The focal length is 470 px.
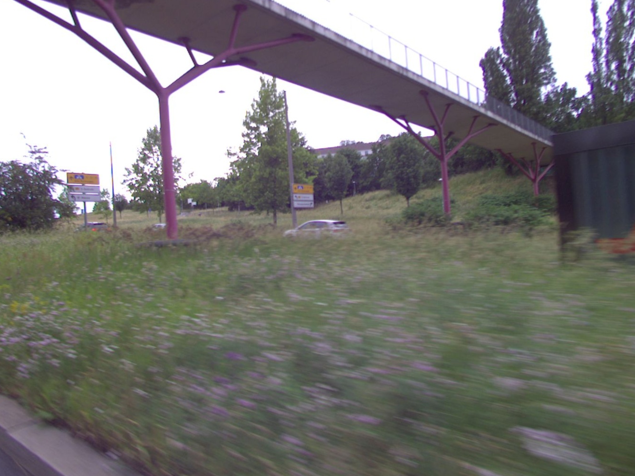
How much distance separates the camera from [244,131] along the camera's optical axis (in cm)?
3910

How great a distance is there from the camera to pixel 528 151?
4339cm

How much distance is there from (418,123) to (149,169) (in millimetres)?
33130

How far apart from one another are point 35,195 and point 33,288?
20836 millimetres

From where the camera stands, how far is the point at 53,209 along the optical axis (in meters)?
27.1

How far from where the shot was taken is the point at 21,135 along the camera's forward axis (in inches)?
989

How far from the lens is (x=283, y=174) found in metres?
38.2

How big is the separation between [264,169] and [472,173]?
41.6 meters

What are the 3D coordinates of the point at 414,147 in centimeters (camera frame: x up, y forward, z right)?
(897, 4884, 984)

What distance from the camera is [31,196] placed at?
83.6 ft

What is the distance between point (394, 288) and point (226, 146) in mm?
34527

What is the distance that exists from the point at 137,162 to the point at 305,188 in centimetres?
2587

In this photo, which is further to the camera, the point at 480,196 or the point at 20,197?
the point at 480,196

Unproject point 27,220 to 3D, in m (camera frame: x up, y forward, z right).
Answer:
(0.92, 25.07, -15.96)

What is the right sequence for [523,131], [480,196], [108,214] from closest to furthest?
[523,131], [480,196], [108,214]

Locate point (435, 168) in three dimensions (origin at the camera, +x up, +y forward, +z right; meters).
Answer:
(9.19, 65.41, 15.95)

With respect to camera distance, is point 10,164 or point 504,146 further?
point 504,146

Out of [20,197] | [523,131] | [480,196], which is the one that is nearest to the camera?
[20,197]

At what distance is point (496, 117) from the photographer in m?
31.0

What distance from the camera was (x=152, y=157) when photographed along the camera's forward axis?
5275 cm

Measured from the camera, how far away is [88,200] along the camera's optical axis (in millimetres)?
29164

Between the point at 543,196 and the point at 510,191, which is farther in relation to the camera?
the point at 510,191

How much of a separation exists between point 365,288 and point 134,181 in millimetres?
52824
